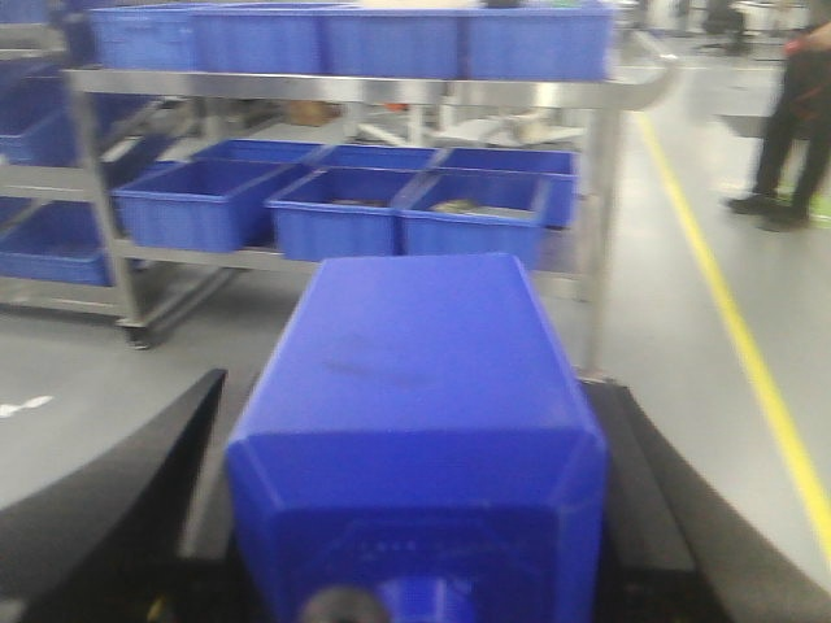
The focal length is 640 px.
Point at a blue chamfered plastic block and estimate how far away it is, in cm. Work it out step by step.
Position in the image: (417, 448)
Edge pixels: (231, 438), (603, 438)
Apparent span = 603 − 231 = 372 px
Actual span ≈ 4.4 cm
Depth = focal length × actual span / apparent span = 640 × 4.4 / 372 = 7.6 cm
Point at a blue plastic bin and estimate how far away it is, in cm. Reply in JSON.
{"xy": [316, 227], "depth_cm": 168.2}
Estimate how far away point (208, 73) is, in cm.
165.0
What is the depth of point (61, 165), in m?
1.971
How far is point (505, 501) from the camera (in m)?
0.070
